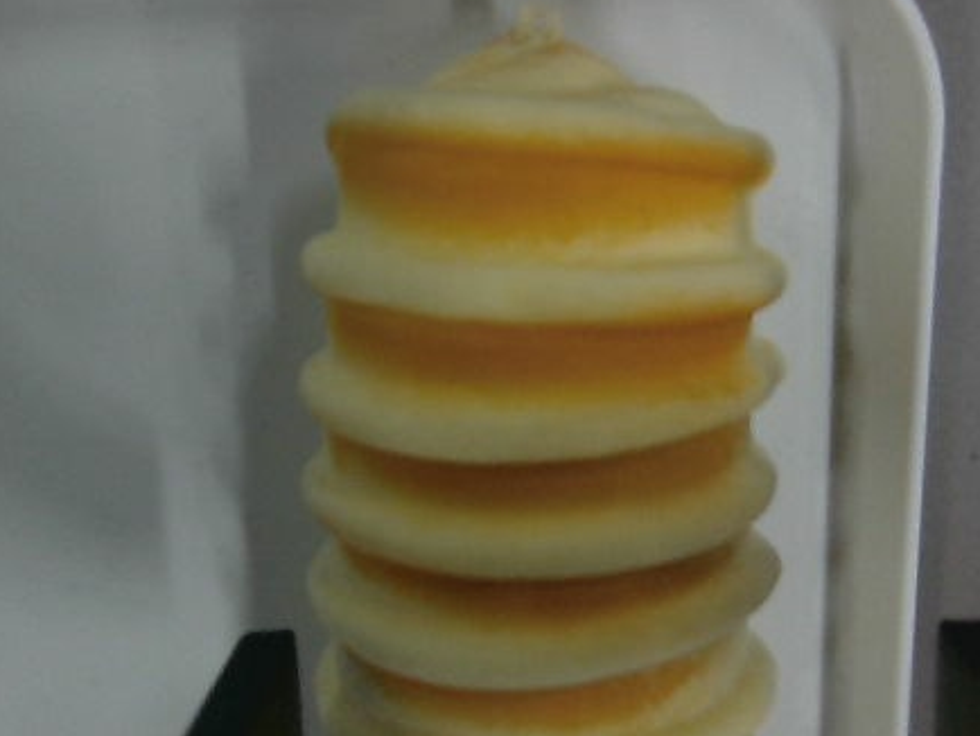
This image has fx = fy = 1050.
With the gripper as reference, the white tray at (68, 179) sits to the left.
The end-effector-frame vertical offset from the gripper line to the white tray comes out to 7.1 centimeters up.
